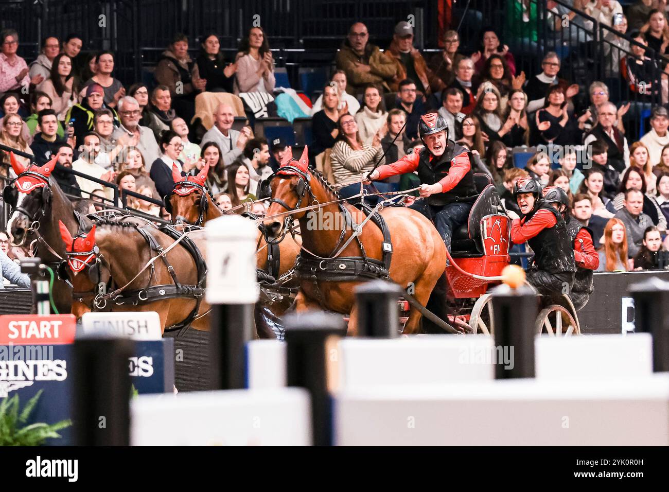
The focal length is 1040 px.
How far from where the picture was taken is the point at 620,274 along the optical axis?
402 inches

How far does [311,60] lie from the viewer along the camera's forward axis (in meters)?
14.5

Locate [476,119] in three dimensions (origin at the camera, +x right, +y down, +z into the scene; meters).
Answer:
(1.81, -1.61, 13.19)

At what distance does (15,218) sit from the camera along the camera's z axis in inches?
283

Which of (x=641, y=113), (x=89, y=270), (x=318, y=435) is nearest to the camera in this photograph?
(x=318, y=435)

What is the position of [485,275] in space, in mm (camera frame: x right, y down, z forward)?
(1177, 227, 8109)

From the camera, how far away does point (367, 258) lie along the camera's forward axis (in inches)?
299

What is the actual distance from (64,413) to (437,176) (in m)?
6.06

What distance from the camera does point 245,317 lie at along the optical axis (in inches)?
63.2

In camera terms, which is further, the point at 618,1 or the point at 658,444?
the point at 618,1

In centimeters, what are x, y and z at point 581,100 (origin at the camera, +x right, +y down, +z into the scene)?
(349, -206, 1463)

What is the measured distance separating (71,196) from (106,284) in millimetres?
1461

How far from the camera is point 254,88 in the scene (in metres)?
13.2

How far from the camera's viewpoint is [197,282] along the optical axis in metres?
7.72

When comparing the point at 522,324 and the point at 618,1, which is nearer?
the point at 522,324

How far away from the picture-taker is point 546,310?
25.8 feet

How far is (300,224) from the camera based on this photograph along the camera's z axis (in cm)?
753

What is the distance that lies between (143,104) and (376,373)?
10736mm

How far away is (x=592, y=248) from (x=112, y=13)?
7.42 m

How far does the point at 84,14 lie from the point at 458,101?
5007mm

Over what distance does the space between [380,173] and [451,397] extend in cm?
663

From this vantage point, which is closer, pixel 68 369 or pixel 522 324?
pixel 522 324

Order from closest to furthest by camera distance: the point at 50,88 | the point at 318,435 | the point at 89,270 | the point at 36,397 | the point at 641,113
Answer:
the point at 318,435, the point at 36,397, the point at 89,270, the point at 50,88, the point at 641,113
